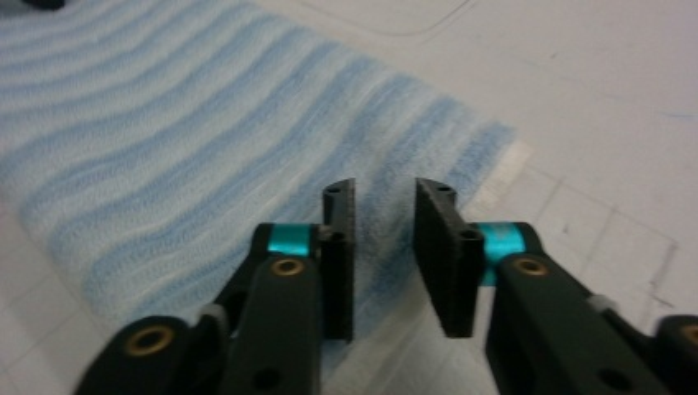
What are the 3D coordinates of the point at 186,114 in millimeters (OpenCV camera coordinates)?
(-73, -37, 161)

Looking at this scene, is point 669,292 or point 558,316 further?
point 669,292

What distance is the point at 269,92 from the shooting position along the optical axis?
16.3 cm

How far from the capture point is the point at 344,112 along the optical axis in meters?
0.144

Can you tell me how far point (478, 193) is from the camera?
0.380 ft

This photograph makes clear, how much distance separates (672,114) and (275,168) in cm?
16.7

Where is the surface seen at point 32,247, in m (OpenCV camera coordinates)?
(-0.114, 0.018, 0.128)

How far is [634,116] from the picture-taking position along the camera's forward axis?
0.497 ft

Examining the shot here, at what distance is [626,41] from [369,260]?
0.600 feet

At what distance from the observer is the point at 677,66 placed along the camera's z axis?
0.167 meters

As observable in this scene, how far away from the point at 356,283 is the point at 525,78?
5.06 inches

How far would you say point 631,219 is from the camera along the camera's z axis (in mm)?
125

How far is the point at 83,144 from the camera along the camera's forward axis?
152mm

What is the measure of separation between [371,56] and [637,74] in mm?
125

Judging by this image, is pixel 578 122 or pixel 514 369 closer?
pixel 514 369

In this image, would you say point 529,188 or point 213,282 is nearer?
point 213,282

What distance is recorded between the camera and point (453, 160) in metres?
0.122
